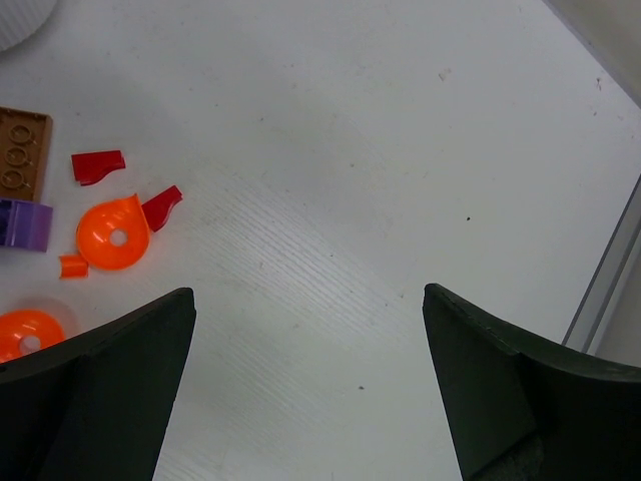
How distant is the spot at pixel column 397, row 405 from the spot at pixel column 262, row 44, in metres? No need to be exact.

approximately 0.33 m

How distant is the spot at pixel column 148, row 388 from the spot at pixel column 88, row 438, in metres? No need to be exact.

approximately 0.03 m

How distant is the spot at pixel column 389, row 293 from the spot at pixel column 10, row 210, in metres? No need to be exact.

approximately 0.29 m

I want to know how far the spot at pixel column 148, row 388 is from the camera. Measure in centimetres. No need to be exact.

approximately 11 cm

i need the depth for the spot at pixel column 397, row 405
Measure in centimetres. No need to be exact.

approximately 34 cm

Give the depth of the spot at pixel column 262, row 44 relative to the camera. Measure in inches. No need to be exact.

approximately 13 in

